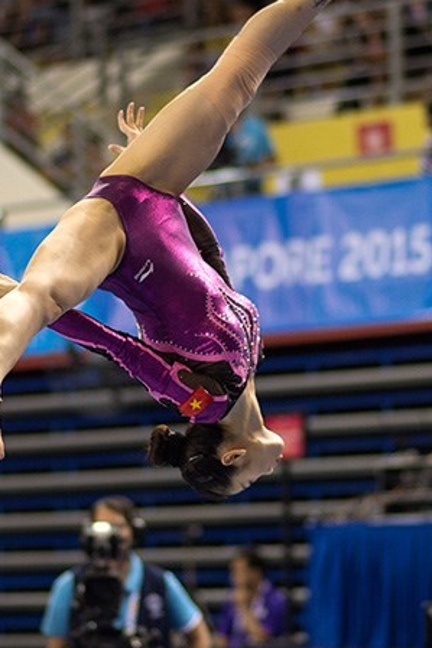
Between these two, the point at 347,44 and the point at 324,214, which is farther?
the point at 347,44

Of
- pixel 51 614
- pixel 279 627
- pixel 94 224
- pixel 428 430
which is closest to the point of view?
pixel 94 224

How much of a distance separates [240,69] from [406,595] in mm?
7788

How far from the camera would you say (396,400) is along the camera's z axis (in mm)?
19219

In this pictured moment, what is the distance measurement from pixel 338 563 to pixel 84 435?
20.8ft

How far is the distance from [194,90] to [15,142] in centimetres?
1343

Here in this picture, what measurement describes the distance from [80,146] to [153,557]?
9.26 feet

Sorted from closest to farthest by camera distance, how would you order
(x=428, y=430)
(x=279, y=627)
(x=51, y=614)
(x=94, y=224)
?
(x=94, y=224) → (x=51, y=614) → (x=279, y=627) → (x=428, y=430)

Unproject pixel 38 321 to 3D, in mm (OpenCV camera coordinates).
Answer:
(-379, -6, 6344)

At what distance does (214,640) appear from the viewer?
15.7 metres

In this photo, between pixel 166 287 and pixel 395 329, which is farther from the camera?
pixel 395 329

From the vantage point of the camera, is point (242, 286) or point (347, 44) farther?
point (347, 44)

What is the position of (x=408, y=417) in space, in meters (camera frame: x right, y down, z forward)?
(1.22, 0.60, 18.89)

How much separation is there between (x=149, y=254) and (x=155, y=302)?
16 centimetres

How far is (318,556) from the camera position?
607 inches

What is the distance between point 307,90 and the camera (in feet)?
71.0

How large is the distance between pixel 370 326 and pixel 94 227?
11.8 metres

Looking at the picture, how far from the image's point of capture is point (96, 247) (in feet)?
22.2

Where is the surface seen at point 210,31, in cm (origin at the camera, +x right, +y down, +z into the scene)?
(-4, -212, 2144)

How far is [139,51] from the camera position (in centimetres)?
2271

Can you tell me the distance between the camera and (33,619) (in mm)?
21129

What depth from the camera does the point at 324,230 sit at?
1684 cm

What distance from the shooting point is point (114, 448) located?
2112 cm
